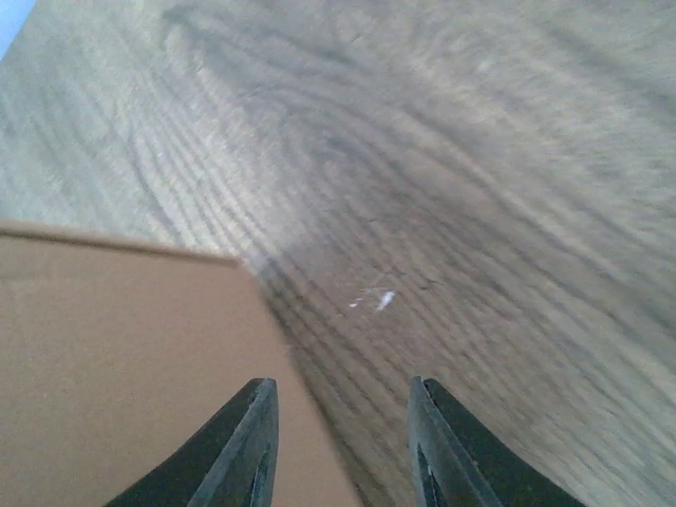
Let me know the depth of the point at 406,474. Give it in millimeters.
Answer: 187mm
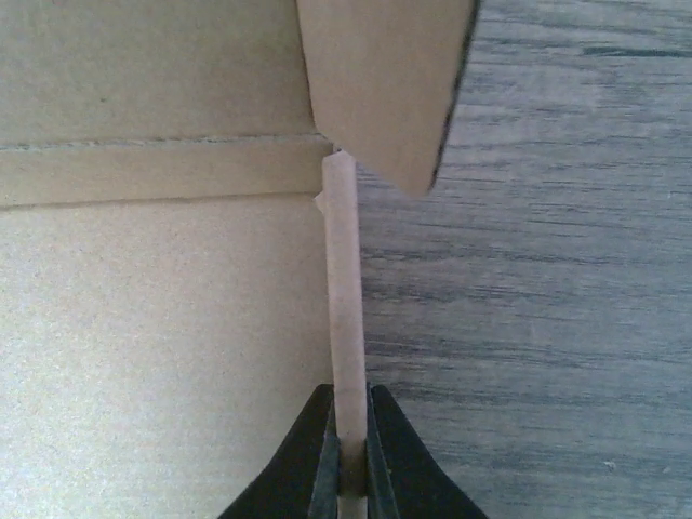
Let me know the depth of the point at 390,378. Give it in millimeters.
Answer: 101mm
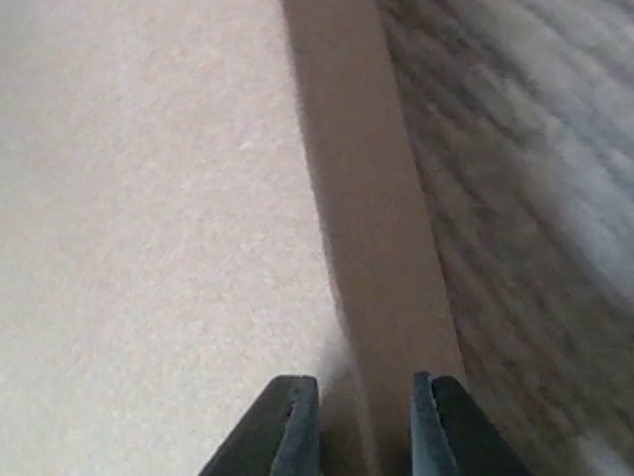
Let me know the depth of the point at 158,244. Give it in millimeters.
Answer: 110mm
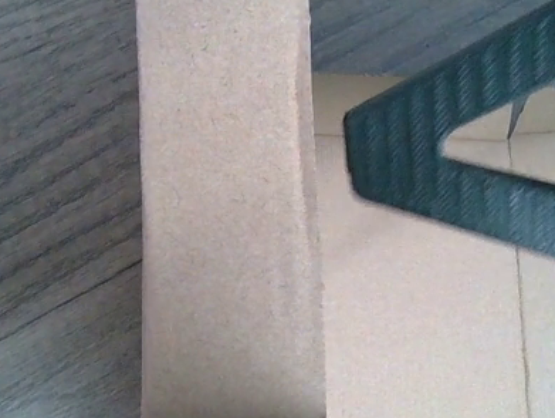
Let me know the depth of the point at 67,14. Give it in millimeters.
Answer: 216mm
